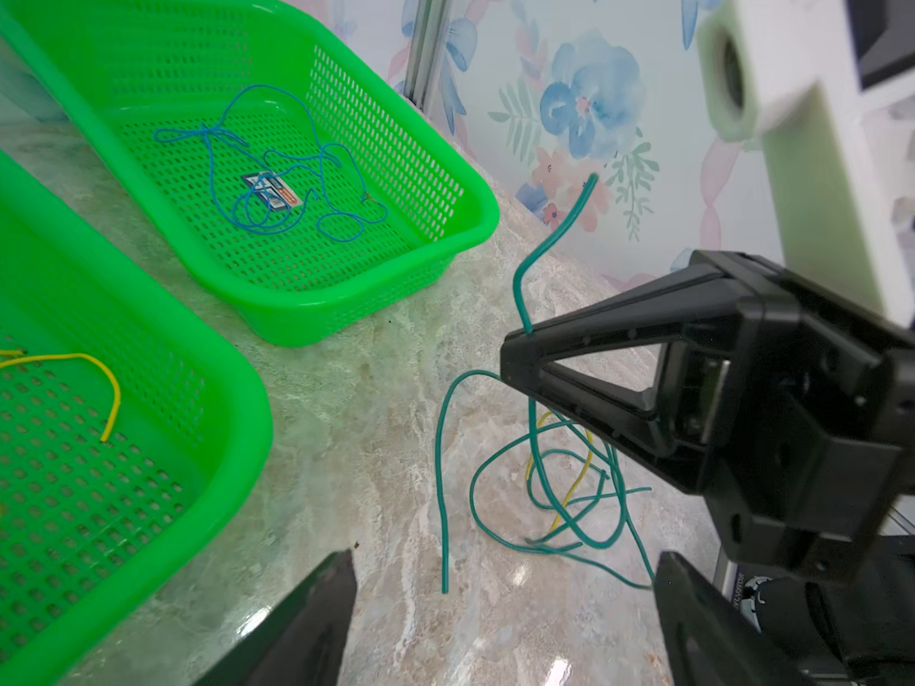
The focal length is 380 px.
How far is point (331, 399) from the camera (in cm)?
30.7
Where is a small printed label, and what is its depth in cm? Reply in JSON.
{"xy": [281, 198], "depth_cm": 39.4}
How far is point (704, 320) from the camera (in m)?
0.110
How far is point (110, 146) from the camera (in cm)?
23.5
